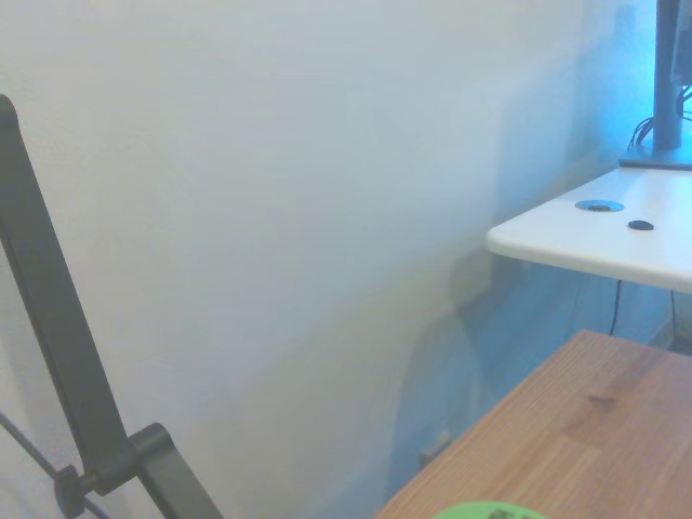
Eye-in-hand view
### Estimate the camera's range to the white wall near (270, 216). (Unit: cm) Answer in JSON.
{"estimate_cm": 72.4}

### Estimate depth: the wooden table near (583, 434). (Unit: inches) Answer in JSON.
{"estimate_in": 19.1}

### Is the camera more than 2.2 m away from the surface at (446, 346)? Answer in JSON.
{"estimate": false}

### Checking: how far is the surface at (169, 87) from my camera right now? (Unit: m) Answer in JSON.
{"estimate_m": 0.602}

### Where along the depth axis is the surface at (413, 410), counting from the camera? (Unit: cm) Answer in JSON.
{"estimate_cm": 102.3}

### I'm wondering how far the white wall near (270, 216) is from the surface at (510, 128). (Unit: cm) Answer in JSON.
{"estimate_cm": 49.3}

